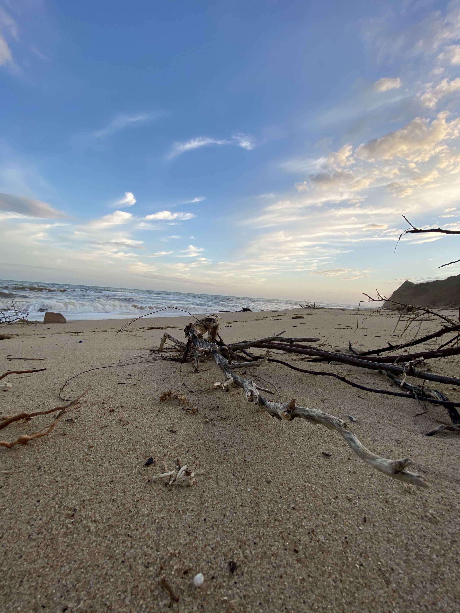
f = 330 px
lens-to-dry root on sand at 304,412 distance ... 896mm
